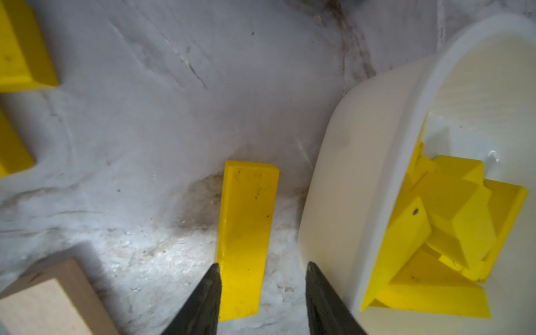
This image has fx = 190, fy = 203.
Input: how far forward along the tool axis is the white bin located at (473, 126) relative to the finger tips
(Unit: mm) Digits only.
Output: 95
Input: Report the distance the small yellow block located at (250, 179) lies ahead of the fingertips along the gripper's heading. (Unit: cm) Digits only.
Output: 2.5
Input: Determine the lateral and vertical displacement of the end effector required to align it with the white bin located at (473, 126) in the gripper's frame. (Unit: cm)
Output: 17.6 right; 4.5 up
